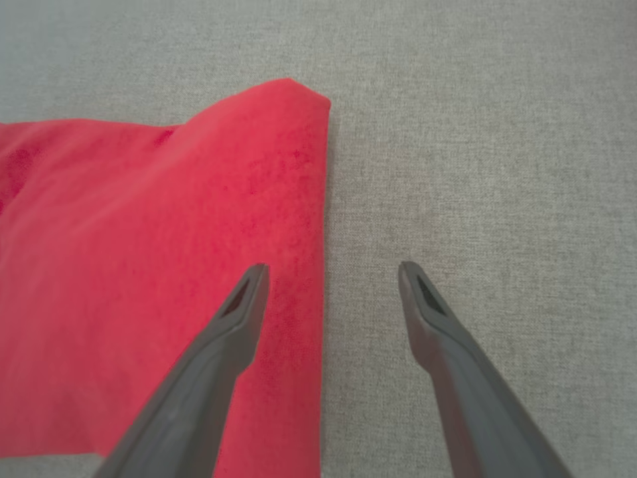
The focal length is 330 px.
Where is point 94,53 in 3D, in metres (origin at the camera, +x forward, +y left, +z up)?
(0.235, 0.150, 0.124)

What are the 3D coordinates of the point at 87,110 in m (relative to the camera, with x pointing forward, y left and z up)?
(0.213, 0.141, 0.078)

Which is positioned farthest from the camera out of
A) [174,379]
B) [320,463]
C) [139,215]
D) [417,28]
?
[417,28]

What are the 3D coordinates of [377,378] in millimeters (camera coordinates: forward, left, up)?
(129, -24, -58)

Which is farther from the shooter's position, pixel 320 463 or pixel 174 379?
pixel 320 463

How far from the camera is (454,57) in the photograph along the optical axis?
0.563 ft

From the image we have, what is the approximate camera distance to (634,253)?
0.399 ft

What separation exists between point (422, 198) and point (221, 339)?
10.8 centimetres

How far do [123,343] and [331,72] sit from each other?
0.550ft

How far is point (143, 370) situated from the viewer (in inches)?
5.47

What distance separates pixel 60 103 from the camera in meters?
0.223

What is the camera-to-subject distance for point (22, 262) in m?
0.164

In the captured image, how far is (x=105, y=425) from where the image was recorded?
0.453 feet

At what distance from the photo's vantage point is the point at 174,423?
6.0cm

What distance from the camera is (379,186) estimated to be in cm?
15.4

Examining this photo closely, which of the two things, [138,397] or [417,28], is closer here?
[138,397]

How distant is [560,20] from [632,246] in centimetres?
12.9

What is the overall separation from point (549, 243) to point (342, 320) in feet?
0.309

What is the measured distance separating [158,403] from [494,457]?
0.208ft

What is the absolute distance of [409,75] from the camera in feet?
0.566

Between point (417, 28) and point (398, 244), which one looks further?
point (417, 28)

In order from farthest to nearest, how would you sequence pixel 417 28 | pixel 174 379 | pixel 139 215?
pixel 417 28 → pixel 139 215 → pixel 174 379

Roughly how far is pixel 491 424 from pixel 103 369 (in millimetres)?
153
